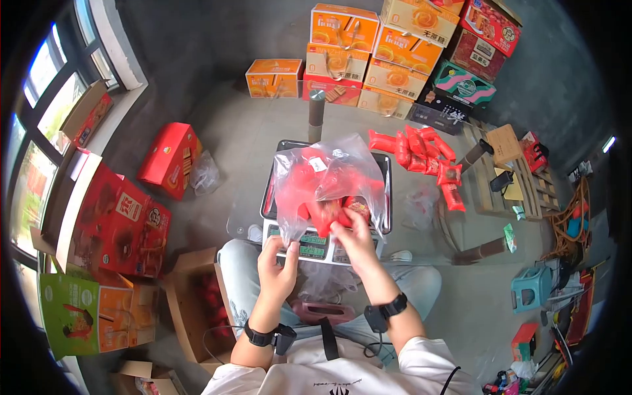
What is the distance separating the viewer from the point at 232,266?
500mm

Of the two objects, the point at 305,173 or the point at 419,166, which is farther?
the point at 419,166

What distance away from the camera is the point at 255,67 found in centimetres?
129.9

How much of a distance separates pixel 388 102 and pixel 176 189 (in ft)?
5.062

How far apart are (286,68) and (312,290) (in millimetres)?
1435

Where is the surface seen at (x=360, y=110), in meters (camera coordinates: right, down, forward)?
(0.361, -0.644, 1.466)

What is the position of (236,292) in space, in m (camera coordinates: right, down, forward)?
(-0.214, 0.273, 0.474)

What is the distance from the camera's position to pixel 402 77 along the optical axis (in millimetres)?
1100

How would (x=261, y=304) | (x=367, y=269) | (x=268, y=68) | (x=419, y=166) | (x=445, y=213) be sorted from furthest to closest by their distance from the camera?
(x=268, y=68) → (x=445, y=213) → (x=419, y=166) → (x=367, y=269) → (x=261, y=304)

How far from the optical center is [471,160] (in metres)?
0.977

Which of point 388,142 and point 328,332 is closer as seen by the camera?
point 328,332

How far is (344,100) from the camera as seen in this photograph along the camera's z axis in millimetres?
1405

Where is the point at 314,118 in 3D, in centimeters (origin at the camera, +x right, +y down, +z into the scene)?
(0.1, -37.1, 96.4)

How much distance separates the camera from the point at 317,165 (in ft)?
1.510

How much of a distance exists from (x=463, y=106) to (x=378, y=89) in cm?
70.1

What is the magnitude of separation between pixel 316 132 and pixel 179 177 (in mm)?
862

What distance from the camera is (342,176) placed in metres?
0.420

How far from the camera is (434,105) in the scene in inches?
49.02

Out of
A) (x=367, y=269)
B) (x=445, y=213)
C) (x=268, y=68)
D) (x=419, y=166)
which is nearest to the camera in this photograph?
(x=367, y=269)

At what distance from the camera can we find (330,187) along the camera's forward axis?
40.7 cm

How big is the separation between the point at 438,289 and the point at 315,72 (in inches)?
54.83

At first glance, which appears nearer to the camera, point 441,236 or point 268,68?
point 441,236

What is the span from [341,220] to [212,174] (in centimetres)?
94.8
